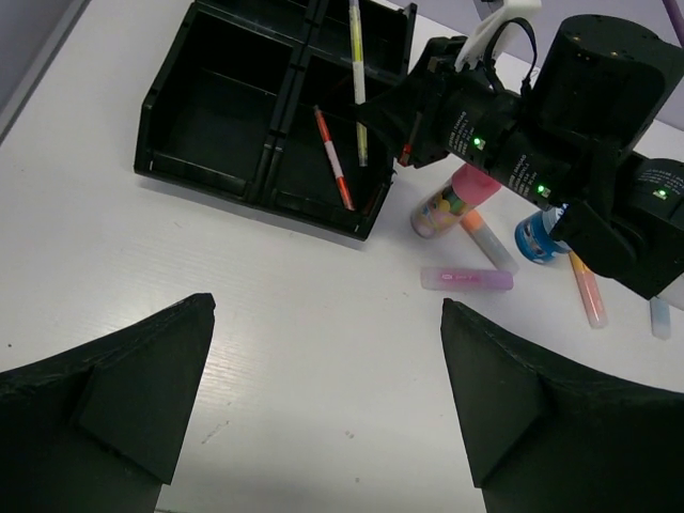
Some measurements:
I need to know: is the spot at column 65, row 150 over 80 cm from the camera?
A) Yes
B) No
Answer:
B)
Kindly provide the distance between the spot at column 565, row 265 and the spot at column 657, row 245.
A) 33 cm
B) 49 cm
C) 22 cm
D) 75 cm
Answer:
A)
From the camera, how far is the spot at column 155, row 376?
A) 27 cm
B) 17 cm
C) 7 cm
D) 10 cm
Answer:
D)
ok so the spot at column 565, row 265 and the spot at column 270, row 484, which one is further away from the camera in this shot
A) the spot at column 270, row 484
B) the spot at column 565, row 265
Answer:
B)
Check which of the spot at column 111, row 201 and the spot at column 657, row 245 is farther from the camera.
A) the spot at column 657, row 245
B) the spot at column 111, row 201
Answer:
B)
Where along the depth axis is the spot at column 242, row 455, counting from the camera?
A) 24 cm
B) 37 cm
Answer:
B)
